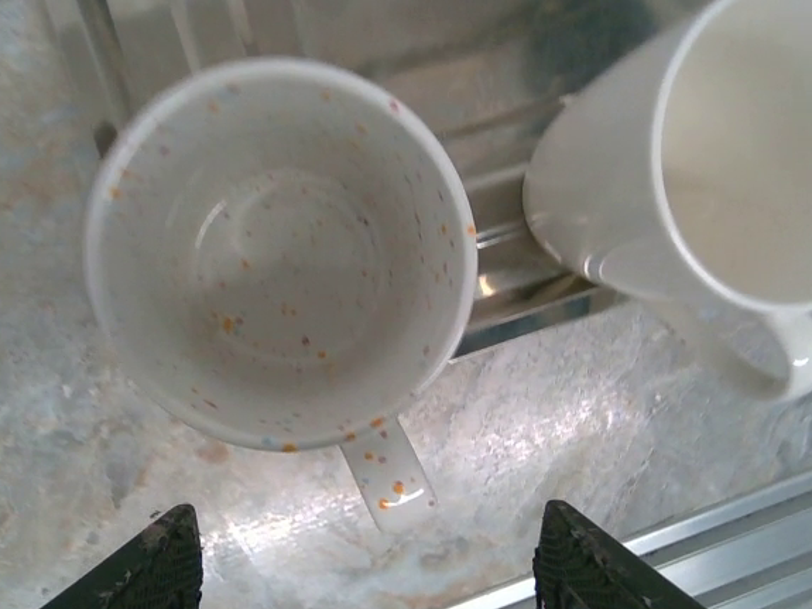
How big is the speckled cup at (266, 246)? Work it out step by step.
True size ~ 9.0 cm
Opposite edges: (105, 159), (456, 348)
Size in pixels = sqrt((456 - 105)**2 + (348 - 159)**2) = 399 px
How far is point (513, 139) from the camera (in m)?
0.23
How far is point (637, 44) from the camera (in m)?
0.23
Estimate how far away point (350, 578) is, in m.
0.23
